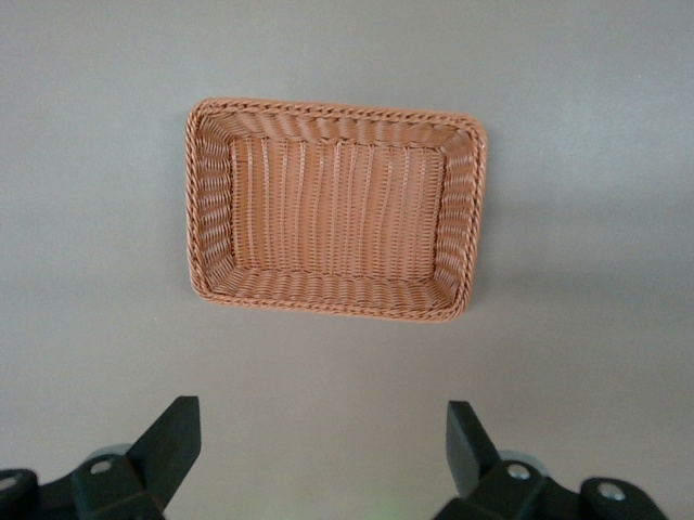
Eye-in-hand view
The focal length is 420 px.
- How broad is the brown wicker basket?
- 24.4 cm
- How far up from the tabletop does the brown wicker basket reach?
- 6.1 cm
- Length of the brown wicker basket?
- 34.5 cm
